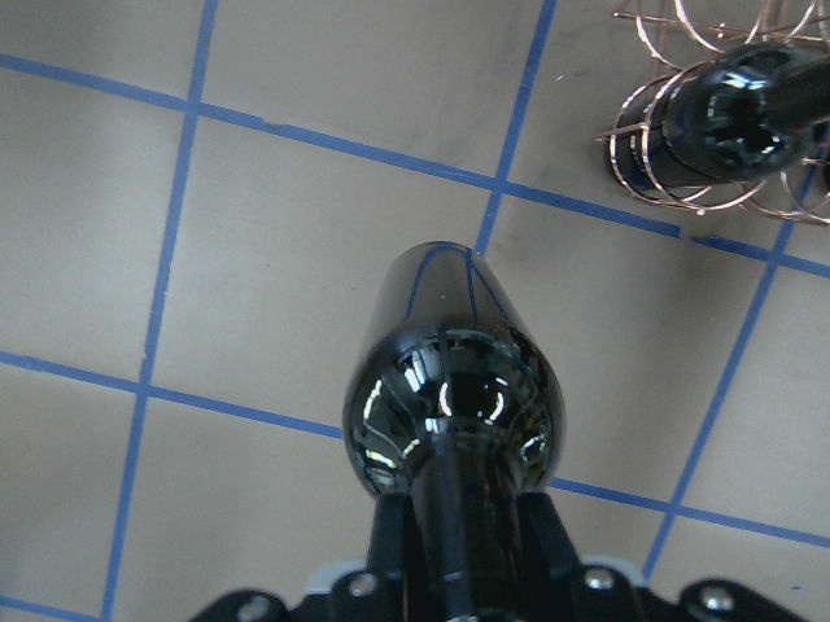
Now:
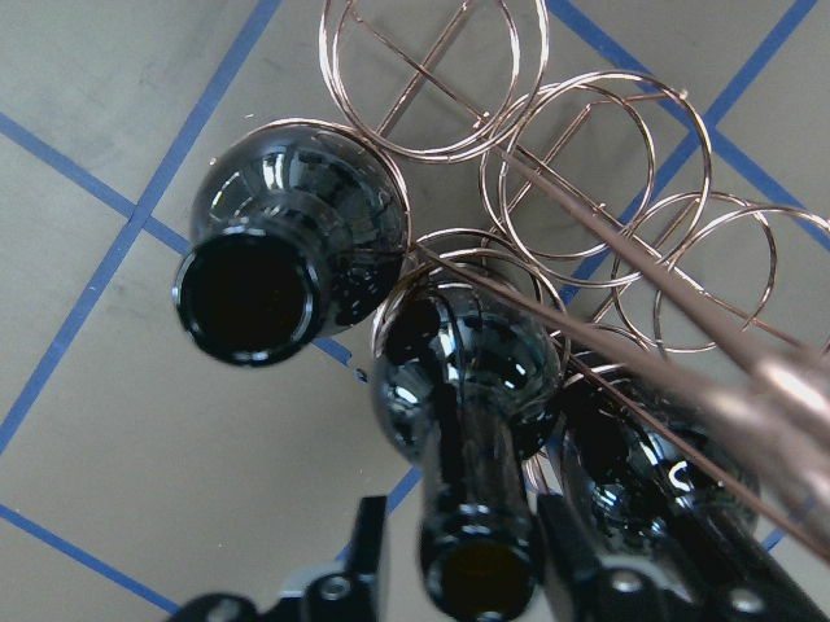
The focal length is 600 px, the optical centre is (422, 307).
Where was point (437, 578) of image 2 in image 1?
moved
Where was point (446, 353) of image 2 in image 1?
out of view
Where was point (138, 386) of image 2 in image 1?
[527, 317]
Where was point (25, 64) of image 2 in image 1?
[392, 106]
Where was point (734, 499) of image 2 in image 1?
out of view
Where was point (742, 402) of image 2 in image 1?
out of view
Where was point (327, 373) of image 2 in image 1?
[667, 252]
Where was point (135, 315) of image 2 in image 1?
[513, 262]
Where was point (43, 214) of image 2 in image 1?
[429, 211]
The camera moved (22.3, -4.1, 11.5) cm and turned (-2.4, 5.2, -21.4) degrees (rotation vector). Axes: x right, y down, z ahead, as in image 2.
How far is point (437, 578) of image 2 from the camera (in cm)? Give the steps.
Same point in image 1: it moved, so can't triangulate
Depth: about 12.8 cm
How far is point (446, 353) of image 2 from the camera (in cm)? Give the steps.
Same point in image 1: out of view, so can't triangulate
Depth: about 19.1 cm
